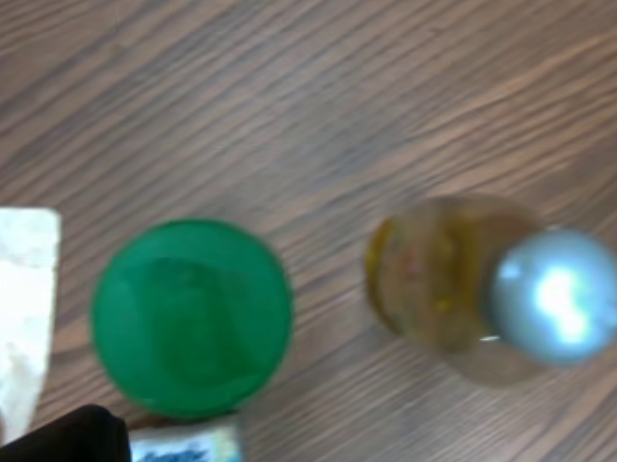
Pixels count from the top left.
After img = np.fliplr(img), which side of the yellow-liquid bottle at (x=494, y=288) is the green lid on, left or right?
right
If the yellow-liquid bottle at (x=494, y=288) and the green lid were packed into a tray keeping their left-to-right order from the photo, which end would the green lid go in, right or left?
left
